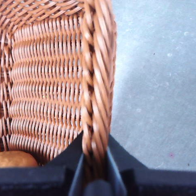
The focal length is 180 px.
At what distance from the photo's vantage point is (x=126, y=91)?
0.488 metres

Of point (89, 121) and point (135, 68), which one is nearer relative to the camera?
point (89, 121)

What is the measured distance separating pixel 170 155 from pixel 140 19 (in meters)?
0.410

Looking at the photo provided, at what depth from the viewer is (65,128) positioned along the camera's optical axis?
0.598 feet

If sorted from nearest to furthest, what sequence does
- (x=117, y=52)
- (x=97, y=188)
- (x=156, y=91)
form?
(x=97, y=188)
(x=156, y=91)
(x=117, y=52)

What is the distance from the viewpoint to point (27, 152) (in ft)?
0.687

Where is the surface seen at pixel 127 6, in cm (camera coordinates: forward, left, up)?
(61.0, -9.6, 30.3)

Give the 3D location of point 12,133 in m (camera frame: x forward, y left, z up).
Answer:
(0.225, 0.104, -0.043)

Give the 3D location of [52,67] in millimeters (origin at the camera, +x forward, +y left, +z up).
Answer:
(201, 50, 33)

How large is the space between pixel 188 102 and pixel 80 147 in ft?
1.349

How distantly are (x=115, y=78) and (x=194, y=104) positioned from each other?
0.679 feet

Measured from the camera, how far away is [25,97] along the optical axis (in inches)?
8.52

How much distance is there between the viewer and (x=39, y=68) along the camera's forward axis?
210mm

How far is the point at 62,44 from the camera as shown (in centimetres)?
19.5

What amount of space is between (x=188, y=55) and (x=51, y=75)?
421 millimetres

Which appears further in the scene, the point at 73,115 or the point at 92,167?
the point at 73,115

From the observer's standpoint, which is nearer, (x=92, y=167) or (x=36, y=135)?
(x=92, y=167)

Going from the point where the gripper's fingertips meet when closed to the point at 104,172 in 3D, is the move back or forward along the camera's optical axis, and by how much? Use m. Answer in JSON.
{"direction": "back", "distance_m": 0.045}

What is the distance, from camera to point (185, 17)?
0.543 meters

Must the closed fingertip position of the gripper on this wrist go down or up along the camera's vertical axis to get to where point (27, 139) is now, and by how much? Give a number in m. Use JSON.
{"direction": "down", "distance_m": 0.022}

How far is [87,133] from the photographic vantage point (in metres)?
0.087

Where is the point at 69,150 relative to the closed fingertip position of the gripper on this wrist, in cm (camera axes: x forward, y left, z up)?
(-3.9, 1.4, -0.1)

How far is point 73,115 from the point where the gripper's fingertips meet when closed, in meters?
0.049

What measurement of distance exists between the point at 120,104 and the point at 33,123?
29.9 centimetres

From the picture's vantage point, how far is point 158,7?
1.905 feet

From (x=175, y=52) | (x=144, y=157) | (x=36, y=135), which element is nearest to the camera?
(x=36, y=135)

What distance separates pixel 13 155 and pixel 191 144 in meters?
0.368
